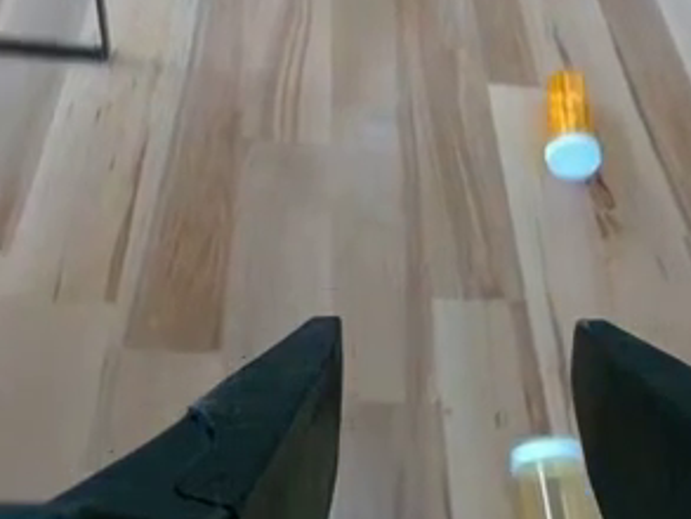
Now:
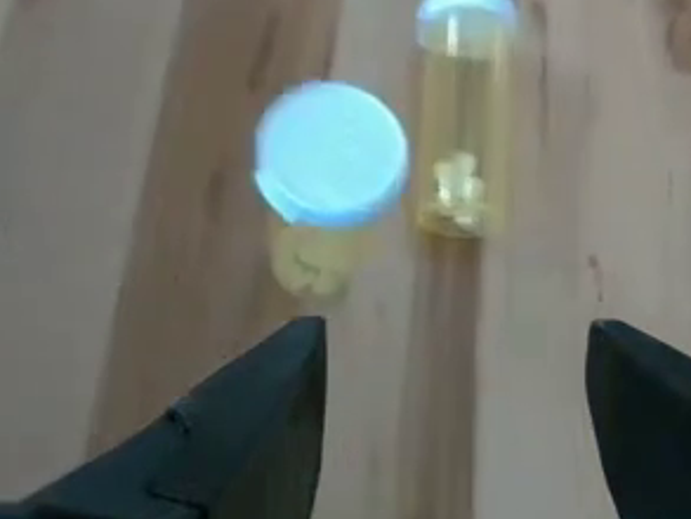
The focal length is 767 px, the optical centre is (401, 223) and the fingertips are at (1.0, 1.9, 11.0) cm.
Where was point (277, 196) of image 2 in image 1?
out of view
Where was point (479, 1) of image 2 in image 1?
[558, 449]
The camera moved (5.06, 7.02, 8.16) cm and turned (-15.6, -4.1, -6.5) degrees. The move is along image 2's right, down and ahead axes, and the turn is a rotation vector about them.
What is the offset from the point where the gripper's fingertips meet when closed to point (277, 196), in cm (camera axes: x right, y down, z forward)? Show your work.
Match in image 1: out of view, so can't triangulate
Estimated depth ~ 13.3 cm
Right of the camera = (x - centre x) * depth / focal length = (277 - 401) * 13.3 / 767 = -2.2 cm
Down from the camera = (y - centre y) * depth / focal length = (196 - 223) * 13.3 / 767 = -0.5 cm
From the fingertips = (right, down, depth) - fingertips = (-2.2, -0.5, 13.3) - (1.0, 1.9, 11.0) = (-3.2, -2.4, 2.3) cm
Would the fingertips close on that exact spot? no
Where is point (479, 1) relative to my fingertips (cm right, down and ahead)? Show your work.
Match in image 1: (558, 449)
Lens distortion: small
Without the rotation = (558, 449) rotated by (15.6, 4.1, 6.5) degrees = (594, 255)
Shift in y = 255 - 1 = 254 px
Pixels from centre = 255 - 223 = 32 px
Depth = (focal length * move down - pixels from centre * move ahead) / shift = (767 * 7.02 - 32 * 8.16) / 254 = (5384.34 - 261.12) / 254 = 5123.22 / 254 = 20.2 cm
Right of the camera = (x - centre x) * depth / focal length = (479 - 401) * 20.2 / 767 = 2.1 cm
Down from the camera = (y - centre y) * depth / focal length = (1 - 223) * 20.2 / 767 = -5.8 cm
From the fingertips = (right, down, depth) - fingertips = (2.1, -5.8, 20.2) - (1.0, 1.9, 11.0) = (1.1, -7.7, 9.2) cm
Would the fingertips close on that exact spot? no
